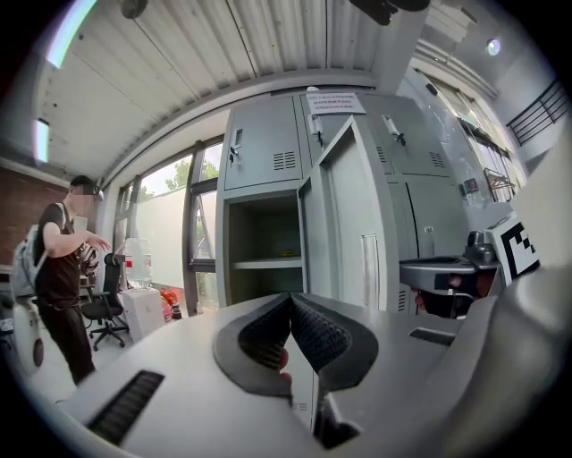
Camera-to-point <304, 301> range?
9.0cm

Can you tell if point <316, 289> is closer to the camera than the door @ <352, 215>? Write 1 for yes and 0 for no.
0

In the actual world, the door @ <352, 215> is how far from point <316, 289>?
19.5cm

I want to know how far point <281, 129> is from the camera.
41.4cm

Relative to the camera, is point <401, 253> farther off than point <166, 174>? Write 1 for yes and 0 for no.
0

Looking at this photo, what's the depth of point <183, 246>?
117.2cm

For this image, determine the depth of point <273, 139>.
41.2cm

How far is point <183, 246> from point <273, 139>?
134.8cm

